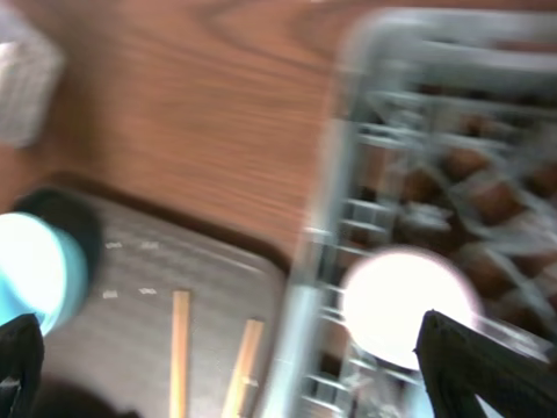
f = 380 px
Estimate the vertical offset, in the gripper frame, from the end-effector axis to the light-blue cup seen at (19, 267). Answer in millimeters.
down by 138
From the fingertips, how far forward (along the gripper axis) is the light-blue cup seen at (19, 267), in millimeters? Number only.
240
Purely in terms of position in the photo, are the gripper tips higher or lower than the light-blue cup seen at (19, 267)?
lower
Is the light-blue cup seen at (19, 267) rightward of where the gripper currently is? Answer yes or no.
no
